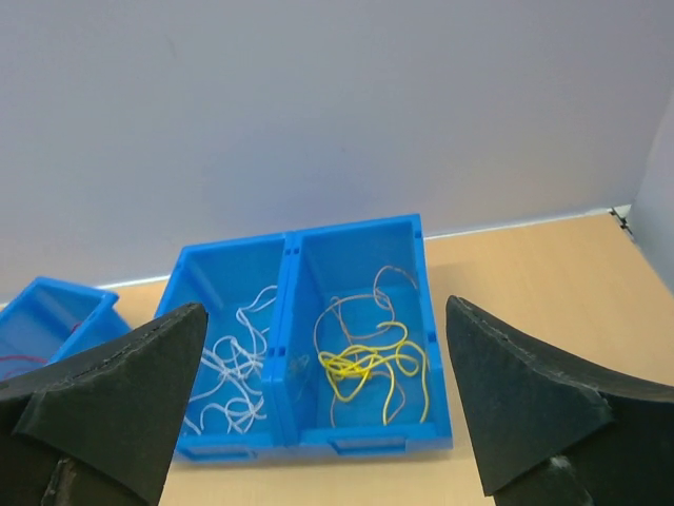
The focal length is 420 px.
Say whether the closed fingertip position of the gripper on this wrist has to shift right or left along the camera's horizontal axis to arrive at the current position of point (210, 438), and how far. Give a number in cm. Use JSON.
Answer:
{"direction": "left", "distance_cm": 11.9}

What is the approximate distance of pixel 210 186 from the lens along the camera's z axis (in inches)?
21.56

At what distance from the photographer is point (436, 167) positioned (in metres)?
0.53

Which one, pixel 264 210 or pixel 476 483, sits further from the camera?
pixel 264 210

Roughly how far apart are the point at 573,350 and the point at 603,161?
247mm

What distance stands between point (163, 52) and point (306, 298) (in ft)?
0.99

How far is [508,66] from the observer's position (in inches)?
17.30

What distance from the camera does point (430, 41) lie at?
42.2 centimetres

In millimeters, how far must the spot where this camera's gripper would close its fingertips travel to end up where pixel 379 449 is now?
292

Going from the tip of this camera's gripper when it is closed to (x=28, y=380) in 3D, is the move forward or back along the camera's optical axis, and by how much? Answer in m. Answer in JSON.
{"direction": "back", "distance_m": 0.068}

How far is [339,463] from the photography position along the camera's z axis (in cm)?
41.2

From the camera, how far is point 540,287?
51.4cm

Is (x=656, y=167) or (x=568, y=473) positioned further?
(x=656, y=167)

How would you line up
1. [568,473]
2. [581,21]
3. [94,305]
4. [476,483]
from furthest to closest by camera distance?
[94,305] → [581,21] → [476,483] → [568,473]

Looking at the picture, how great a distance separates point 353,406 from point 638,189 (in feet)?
1.54

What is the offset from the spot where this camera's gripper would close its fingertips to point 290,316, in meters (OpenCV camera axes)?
(-0.043, 0.041, 0.264)

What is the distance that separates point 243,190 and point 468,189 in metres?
0.30

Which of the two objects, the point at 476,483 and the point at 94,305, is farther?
the point at 94,305

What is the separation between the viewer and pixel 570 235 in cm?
56.3

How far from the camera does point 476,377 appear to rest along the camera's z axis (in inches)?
4.64

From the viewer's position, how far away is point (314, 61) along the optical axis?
436 millimetres

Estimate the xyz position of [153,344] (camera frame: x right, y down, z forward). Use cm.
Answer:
(-4.8, 2.3, 10.8)

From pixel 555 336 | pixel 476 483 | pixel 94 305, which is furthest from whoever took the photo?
pixel 94 305

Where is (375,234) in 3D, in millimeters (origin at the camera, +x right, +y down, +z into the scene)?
(43, -25, 492)

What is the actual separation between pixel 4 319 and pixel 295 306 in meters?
0.38

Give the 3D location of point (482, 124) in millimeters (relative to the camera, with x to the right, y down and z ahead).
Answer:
(169, -154, 486)

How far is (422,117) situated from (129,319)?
0.50m
